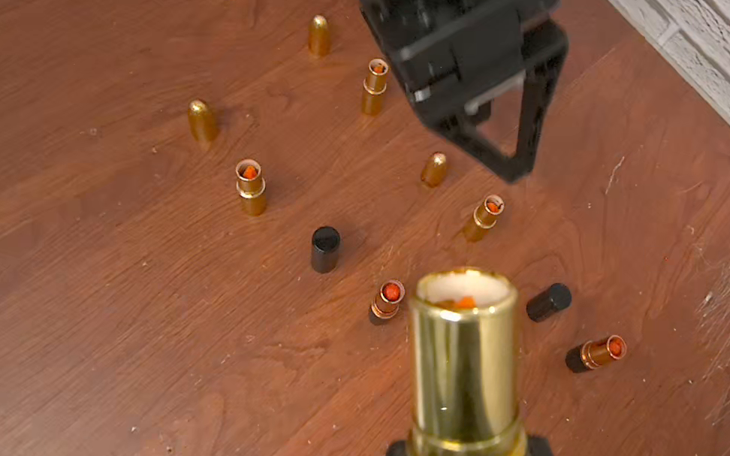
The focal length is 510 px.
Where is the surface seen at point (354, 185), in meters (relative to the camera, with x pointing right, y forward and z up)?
(-0.005, 0.446, 0.035)

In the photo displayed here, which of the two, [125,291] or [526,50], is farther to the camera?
[125,291]

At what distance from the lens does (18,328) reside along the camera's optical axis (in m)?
0.392

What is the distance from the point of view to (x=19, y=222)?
41.4cm

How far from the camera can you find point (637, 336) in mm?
422

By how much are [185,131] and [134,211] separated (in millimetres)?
70

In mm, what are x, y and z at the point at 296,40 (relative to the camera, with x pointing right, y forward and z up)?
(-59, 489, 165)

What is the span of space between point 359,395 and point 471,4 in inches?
11.26

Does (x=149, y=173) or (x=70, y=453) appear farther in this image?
(x=149, y=173)

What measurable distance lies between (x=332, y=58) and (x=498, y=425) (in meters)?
0.453

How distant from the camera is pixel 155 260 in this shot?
41.3cm

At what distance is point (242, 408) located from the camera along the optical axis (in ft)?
1.262

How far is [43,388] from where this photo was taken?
38.2 cm

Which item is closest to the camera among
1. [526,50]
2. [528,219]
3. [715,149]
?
[526,50]

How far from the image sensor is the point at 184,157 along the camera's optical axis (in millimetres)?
441

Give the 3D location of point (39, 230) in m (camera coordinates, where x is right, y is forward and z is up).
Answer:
(-0.217, 0.414, 0.001)

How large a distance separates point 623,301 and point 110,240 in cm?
41.6

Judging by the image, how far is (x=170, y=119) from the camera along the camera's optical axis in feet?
1.479

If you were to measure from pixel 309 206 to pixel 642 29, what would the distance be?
1.552ft

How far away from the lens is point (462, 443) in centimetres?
7.2

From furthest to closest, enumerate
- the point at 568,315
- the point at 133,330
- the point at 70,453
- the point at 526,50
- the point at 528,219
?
the point at 528,219
the point at 568,315
the point at 133,330
the point at 70,453
the point at 526,50

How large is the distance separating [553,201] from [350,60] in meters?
0.232
